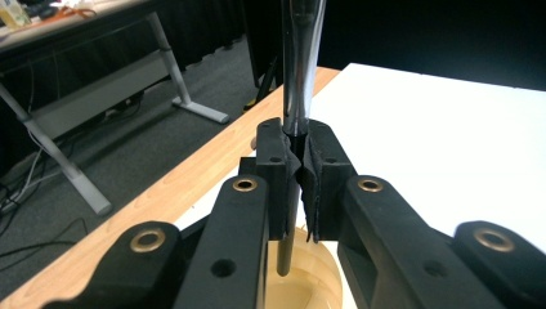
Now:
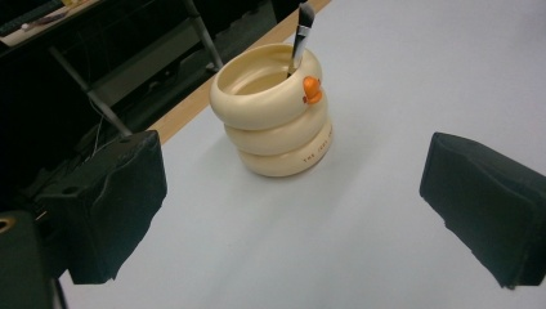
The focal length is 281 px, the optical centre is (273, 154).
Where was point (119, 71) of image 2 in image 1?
[69, 100]
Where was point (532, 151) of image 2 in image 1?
out of view
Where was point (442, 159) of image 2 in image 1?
on the gripper
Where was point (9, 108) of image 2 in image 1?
out of view
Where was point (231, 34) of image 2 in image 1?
[202, 67]
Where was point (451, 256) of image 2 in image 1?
out of view
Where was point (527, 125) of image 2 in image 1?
out of view
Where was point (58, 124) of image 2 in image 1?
out of view
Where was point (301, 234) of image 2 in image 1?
out of view
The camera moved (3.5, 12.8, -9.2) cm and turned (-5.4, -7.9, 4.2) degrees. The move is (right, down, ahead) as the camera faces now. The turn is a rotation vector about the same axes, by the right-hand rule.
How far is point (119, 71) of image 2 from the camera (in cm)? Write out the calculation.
Same point in image 1: (69, 100)
Lens distortion: small
With the camera's turn undone = (69, 100) rotated by (5.4, 7.9, -4.2) degrees = (116, 91)
Disparity in y = 91 − 71 = 20 px
Pixels from centre = 91 − 154 = -63 px
Depth = (focal length × move down − pixels from centre × move ahead) / disparity = (281 × 12.8 − (-63) × (-9.2)) / 20 = (3596.8 − 579.6) / 20 = 3017.2 / 20 = 150.9 cm
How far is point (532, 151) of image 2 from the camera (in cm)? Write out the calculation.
Same point in image 1: out of view, so can't triangulate
Estimated depth ≈ 22.6 cm
